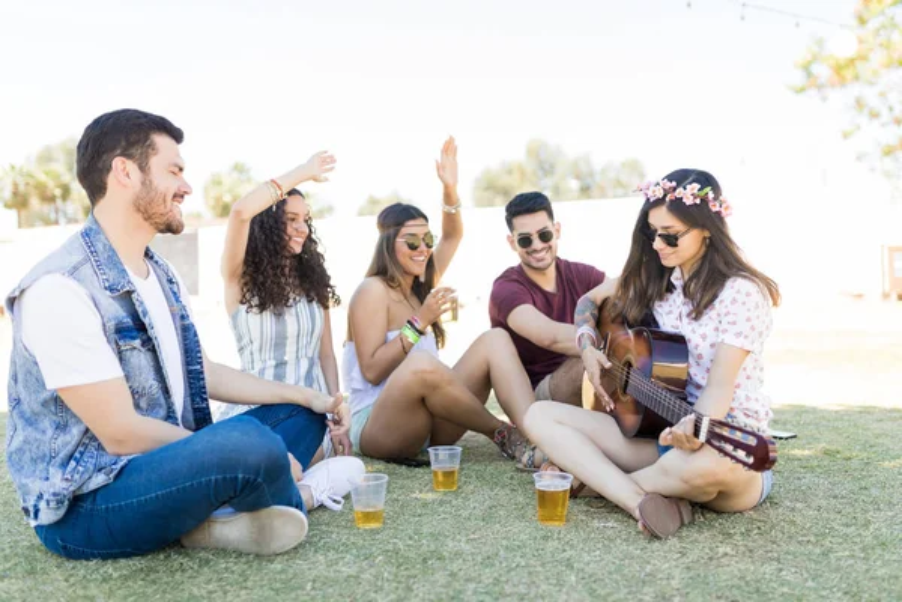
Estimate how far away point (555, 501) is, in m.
3.24
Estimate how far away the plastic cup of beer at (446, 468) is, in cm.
380.9
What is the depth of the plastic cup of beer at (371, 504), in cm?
322.7
